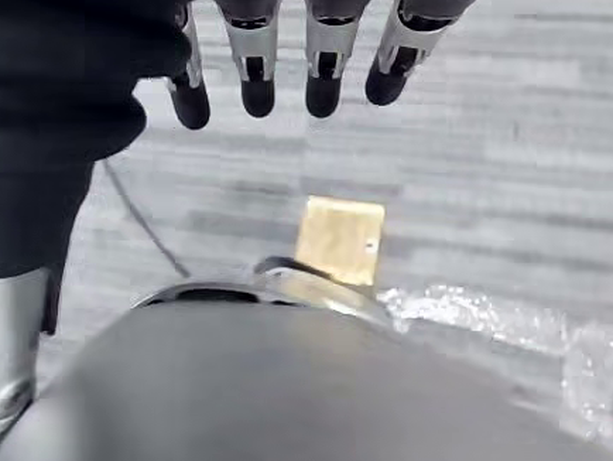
the spot at (565, 103) ↔ the spot at (531, 150) distance (centimeters) = 8.0
depth to the small square brass floor plate (centimeters) = 63.1
